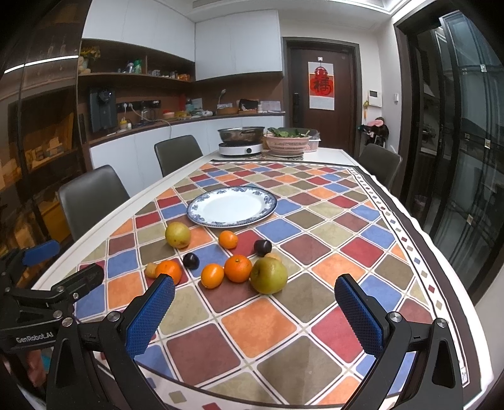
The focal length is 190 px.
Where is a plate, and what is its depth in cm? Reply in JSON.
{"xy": [231, 207], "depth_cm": 47.2}
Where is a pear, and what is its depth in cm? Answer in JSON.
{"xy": [268, 275], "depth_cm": 22.8}
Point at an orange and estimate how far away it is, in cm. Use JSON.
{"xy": [238, 265], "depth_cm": 25.9}
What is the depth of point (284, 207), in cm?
46.6
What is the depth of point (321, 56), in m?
1.746
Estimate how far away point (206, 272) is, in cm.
25.0
